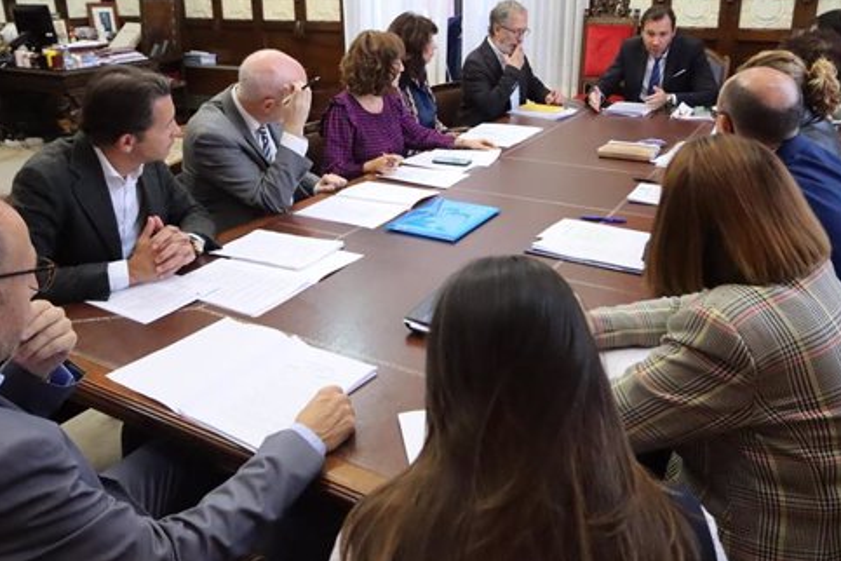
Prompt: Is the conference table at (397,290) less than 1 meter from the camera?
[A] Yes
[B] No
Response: [B]

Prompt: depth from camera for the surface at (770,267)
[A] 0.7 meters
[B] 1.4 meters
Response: [B]

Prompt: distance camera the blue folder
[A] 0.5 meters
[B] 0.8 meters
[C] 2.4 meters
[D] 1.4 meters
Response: [C]

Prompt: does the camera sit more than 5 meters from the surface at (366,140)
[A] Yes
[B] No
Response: [B]

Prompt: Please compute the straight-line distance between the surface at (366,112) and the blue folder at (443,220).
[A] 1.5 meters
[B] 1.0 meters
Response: [B]

